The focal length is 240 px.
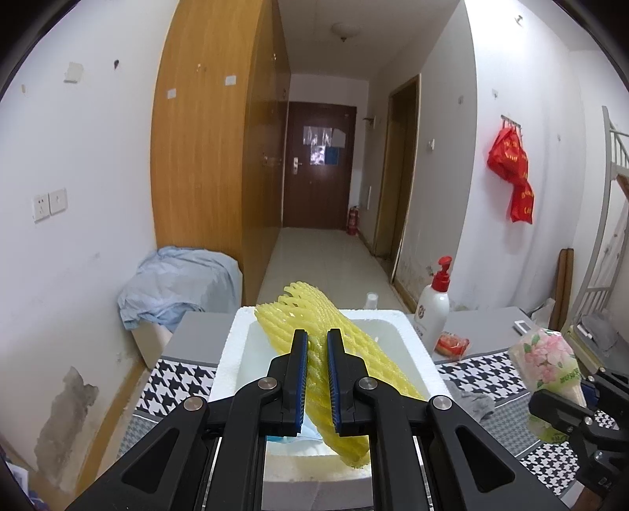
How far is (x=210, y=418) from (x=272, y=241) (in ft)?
8.905

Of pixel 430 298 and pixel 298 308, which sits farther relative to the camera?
pixel 430 298

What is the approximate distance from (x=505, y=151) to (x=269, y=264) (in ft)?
7.634

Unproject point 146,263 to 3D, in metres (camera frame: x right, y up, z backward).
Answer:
(-0.974, 0.057, -1.136)

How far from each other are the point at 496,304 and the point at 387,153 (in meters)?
1.934

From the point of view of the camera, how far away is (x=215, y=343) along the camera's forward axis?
0.409m

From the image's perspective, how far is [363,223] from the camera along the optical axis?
3.447 m

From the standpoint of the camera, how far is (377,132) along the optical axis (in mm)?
2698

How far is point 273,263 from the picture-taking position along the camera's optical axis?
2.567m

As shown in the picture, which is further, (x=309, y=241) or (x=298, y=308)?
(x=309, y=241)

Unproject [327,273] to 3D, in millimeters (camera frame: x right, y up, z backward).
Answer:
(114, -3, -2442)

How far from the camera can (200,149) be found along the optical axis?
1.077 metres

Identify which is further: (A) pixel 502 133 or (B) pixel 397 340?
(A) pixel 502 133

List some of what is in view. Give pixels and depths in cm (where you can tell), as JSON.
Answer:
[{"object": "open white foam box", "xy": [226, 354], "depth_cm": 18.3}, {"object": "yellow foam fruit net", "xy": [357, 348]}]

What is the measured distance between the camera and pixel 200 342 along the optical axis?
40.4cm

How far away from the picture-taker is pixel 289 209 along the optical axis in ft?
12.265

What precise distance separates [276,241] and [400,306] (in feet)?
6.251

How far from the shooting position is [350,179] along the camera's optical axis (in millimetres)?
3582
